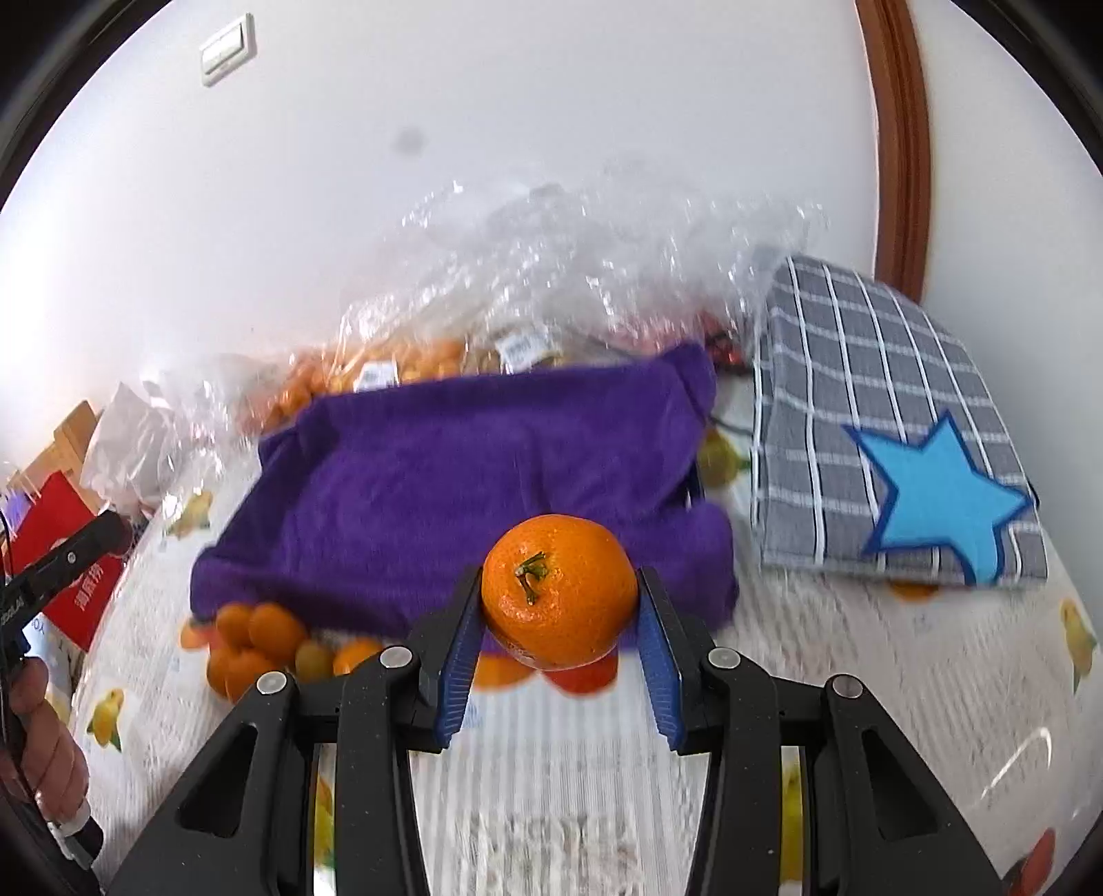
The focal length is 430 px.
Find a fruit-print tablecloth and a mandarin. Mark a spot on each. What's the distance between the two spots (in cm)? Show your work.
Fruit-print tablecloth: pixel (552, 779), depth: about 15.1 cm
Mandarin: pixel (559, 590), depth: about 9.5 cm
Offset across the image: about 11.0 cm
Depth offset = 15.1 - 9.5 = 5.6 cm
Distance = sqrt(offset across the image^2 + depth offset^2) = sqrt(11.0^2 + 5.6^2) = 12.3 cm
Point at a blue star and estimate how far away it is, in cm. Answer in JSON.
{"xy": [896, 449], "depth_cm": 23.0}
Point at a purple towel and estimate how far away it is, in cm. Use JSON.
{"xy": [449, 476], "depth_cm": 30.5}
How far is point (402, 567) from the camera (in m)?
0.25
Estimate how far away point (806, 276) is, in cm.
32.2
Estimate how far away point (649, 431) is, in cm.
30.2
